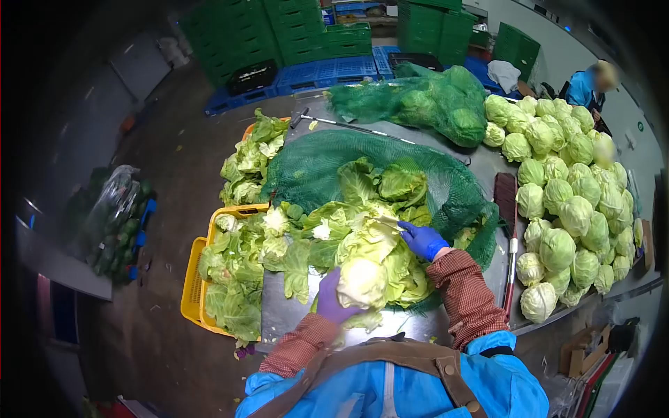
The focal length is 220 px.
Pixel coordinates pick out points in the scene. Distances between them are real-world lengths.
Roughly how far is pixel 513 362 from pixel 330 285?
399 mm

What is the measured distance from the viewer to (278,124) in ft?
2.945

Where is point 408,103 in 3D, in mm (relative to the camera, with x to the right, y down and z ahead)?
(241, -447, 687)

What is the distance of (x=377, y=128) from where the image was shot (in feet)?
2.576

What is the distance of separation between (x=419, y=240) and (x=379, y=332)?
0.947 ft

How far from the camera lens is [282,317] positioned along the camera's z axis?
0.566m

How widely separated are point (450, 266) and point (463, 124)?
1.725 feet

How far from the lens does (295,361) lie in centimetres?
36.4

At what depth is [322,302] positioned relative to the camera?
1.528 ft

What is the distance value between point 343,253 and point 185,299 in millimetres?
1462

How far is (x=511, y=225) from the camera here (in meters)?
0.549

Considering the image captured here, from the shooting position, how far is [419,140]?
75.0cm

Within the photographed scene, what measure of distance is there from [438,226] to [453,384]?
1.135 ft

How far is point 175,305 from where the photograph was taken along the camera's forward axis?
1.459 meters

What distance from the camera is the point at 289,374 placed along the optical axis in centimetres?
32.9

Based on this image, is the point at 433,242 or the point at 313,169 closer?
the point at 433,242

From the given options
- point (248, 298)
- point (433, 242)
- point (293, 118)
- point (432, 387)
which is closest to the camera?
point (432, 387)

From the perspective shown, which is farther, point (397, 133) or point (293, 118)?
point (293, 118)

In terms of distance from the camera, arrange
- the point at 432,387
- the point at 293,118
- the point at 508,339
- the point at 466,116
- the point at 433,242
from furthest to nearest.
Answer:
the point at 293,118, the point at 466,116, the point at 433,242, the point at 508,339, the point at 432,387

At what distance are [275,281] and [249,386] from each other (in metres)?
0.350

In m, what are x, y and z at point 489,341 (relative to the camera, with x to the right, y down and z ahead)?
(0.239, 0.195, 0.254)

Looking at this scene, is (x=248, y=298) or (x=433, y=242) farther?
(x=248, y=298)

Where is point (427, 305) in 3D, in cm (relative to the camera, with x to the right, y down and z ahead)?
(22.7, 22.3, 52.1)
